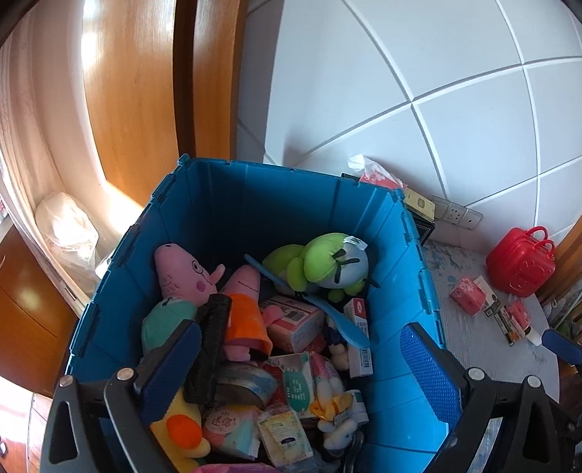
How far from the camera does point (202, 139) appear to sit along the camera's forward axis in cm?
48.9

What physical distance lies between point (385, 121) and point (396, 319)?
47.8 centimetres

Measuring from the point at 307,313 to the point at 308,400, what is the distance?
14.4cm

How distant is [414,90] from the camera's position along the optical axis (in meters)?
0.461

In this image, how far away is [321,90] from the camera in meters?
0.496

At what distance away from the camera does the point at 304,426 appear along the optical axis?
0.245 m

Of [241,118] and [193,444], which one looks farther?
[241,118]

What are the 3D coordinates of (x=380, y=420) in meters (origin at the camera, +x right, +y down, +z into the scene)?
(0.130, 0.265, 0.260)

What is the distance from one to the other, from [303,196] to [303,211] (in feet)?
0.099

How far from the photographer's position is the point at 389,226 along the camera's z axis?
0.382m

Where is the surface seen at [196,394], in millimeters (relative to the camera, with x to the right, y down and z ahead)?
(-110, 177, 219)

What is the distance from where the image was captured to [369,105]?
51.1 cm

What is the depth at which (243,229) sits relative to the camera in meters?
0.458

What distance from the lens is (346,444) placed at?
229mm

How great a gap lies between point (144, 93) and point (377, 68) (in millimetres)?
504

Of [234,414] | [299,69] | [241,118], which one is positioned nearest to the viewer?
[234,414]

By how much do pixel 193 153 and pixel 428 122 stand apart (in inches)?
23.28

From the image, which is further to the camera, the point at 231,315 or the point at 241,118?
the point at 241,118

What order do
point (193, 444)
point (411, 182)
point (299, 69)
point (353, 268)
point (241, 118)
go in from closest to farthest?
point (193, 444), point (353, 268), point (299, 69), point (241, 118), point (411, 182)

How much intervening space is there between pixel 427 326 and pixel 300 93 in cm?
53.7

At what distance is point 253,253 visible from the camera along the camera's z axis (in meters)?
0.493

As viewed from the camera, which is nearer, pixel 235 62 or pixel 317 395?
pixel 317 395

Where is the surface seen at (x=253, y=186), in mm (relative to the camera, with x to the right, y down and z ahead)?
(-63, -84, 401)
